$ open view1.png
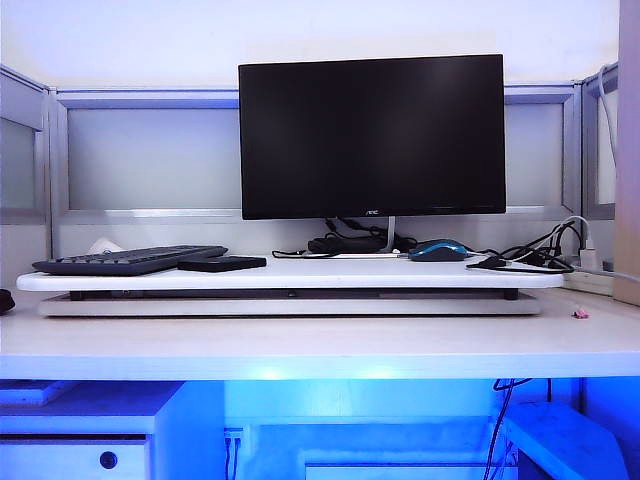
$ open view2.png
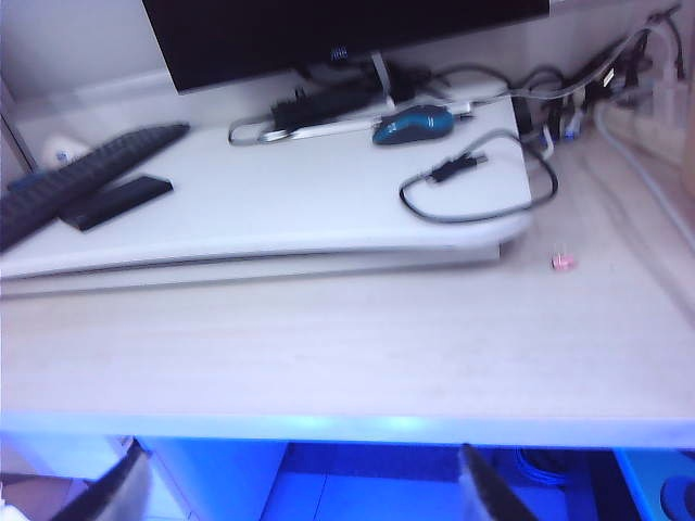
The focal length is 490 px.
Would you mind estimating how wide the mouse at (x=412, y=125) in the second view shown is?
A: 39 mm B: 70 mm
A: 39 mm
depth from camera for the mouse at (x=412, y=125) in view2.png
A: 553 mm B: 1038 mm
A: 553 mm
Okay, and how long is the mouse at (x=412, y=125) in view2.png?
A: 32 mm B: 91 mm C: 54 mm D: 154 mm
B: 91 mm
